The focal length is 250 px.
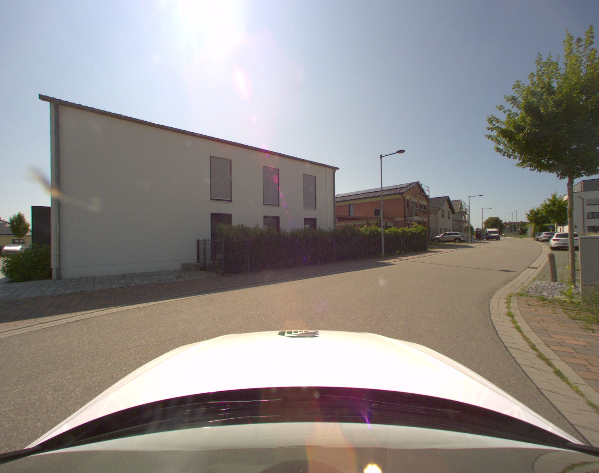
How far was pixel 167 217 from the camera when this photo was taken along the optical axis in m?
10.4

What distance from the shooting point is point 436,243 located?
31715mm

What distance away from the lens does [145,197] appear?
991 centimetres

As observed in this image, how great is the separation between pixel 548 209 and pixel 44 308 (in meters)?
41.3

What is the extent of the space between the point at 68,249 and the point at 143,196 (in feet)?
9.94

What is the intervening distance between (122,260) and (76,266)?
51.9 inches

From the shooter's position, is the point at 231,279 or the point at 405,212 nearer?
the point at 231,279

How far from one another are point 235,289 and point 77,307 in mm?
3392

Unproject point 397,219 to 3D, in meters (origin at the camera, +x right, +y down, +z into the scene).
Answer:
(11.13, -1.85, 28.23)

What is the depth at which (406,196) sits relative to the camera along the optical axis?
28542 mm

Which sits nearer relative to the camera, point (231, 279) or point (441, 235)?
point (231, 279)

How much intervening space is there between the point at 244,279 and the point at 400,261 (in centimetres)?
929

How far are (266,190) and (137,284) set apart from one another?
798 centimetres

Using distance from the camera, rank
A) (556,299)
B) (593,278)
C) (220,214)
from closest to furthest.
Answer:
(593,278) → (556,299) → (220,214)

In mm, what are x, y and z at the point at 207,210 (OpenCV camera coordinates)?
(-4298, -1215, 11499)

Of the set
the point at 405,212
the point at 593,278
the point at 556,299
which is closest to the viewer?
the point at 593,278

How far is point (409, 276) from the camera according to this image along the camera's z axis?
8935 millimetres

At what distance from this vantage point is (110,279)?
8273mm

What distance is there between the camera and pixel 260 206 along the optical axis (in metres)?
13.3

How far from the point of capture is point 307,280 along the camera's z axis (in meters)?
8.31

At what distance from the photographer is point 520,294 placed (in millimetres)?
6127

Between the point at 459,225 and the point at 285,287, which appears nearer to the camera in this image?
the point at 285,287

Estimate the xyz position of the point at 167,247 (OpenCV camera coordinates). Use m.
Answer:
(-5.57, 0.46, 10.41)
